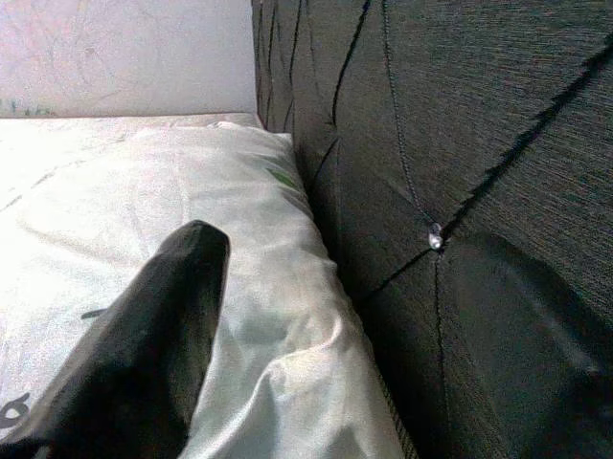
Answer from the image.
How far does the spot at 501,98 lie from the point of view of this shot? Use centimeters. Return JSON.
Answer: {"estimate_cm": 18.1}
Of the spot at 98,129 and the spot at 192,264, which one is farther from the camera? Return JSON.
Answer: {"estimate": "spot at 98,129"}
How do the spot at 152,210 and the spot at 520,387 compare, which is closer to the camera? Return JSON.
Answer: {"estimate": "spot at 520,387"}
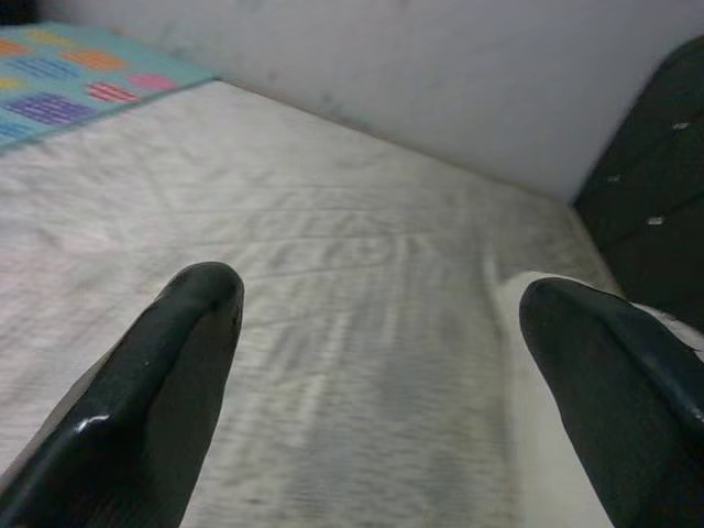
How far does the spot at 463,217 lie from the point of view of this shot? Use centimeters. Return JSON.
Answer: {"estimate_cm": 110.0}
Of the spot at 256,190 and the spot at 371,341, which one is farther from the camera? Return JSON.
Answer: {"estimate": "spot at 256,190"}
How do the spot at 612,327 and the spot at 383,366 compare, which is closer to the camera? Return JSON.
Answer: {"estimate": "spot at 612,327"}
